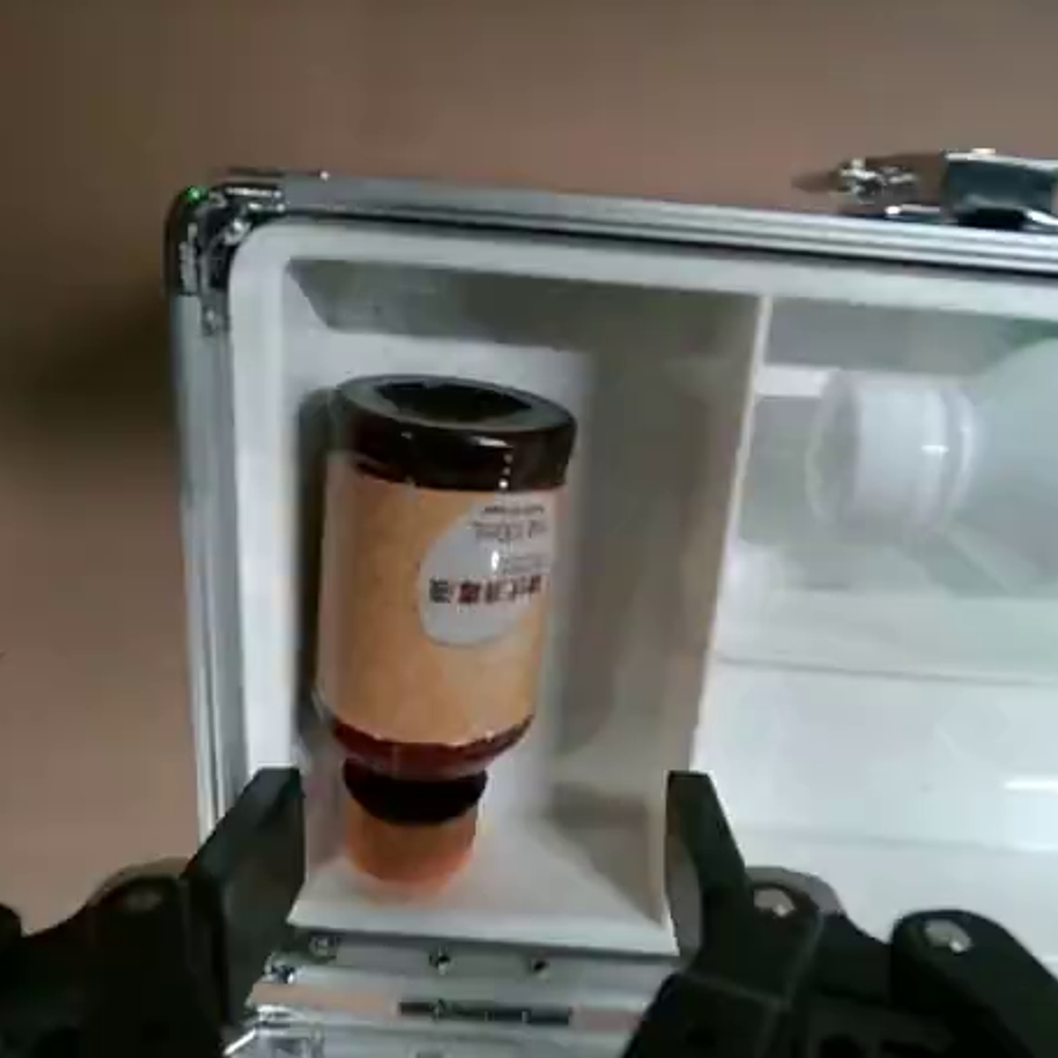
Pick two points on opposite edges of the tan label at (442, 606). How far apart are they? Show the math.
Actual size ≈ 4.0 cm
Endpoints: (324, 594), (544, 617)
Apparent size = sqrt((544 - 324)^2 + (617 - 594)^2) = 221 px
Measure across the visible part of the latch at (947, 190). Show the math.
Actual size ≈ 1.0 cm
Endpoints: (945, 223), (950, 151)
Apparent size = sqrt((950 - 945)^2 + (223 - 151)^2) = 72 px
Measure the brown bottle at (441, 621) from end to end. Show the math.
Actual size ≈ 10.2 cm
Endpoints: (429, 881), (454, 379)
Apparent size = sqrt((454 - 429)^2 + (881 - 379)^2) = 503 px
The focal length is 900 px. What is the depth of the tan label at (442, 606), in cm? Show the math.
Depth = focal length * actual size / apparent size = 900 * 4.0 / 221 = 16.3 cm
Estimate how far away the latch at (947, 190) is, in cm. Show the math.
Depth = focal length * actual size / apparent size = 900 * 1.0 / 72 = 12.5 cm
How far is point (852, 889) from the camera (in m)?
0.204
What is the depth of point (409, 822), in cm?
17.6
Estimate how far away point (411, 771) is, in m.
0.166
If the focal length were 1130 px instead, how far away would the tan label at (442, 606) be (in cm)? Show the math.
Depth = focal length * actual size / apparent size = 1130 * 4.0 / 221 = 20.5 cm
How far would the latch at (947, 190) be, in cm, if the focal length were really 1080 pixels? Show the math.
Depth = focal length * actual size / apparent size = 1080 * 1.0 / 72 = 15.0 cm
